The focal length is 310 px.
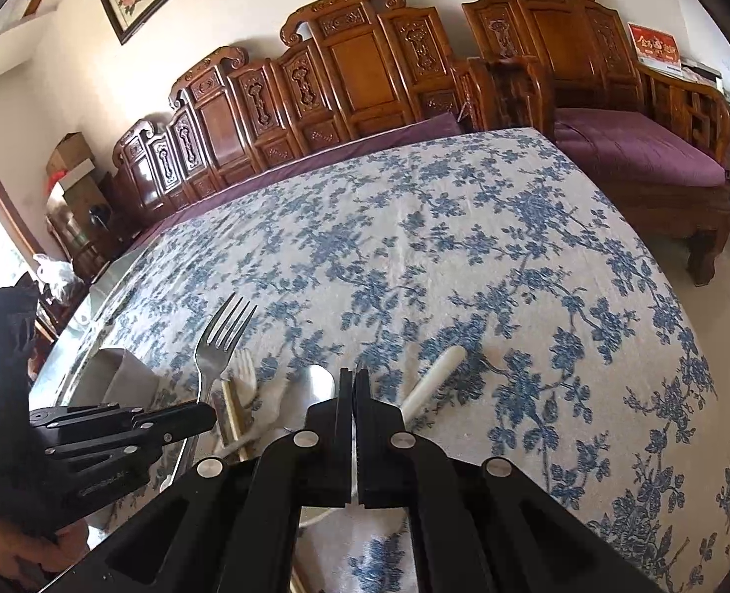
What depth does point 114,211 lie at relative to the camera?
148.7 cm

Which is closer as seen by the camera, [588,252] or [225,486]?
[225,486]

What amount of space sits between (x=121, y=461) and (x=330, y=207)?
39.7 cm

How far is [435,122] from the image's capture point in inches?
36.27

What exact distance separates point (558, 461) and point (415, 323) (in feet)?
0.466

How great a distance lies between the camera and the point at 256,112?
110.7cm

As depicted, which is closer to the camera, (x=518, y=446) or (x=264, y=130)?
(x=518, y=446)

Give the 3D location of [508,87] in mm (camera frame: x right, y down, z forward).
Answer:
(365, -526, 576)

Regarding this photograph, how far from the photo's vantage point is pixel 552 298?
0.650ft

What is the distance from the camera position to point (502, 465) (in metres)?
0.065

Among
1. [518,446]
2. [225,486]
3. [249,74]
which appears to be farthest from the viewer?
[249,74]

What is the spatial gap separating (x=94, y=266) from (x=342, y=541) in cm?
209.9

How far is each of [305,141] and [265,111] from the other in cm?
24.0

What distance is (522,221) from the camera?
269 millimetres

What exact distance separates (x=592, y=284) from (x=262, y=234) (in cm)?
42.5

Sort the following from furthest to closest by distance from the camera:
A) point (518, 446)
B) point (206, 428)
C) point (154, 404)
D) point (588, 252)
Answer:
point (154, 404)
point (588, 252)
point (206, 428)
point (518, 446)

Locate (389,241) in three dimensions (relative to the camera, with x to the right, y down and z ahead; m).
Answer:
(0.025, -0.057, 0.315)

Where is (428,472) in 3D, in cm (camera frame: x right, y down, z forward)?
(1.6, 4.3, 6.4)

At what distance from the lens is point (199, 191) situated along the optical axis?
4.547 ft

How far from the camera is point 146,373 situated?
0.871 feet

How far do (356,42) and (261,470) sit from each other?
129.9 centimetres

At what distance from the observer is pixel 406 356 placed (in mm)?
210

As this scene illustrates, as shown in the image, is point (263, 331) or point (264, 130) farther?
point (264, 130)
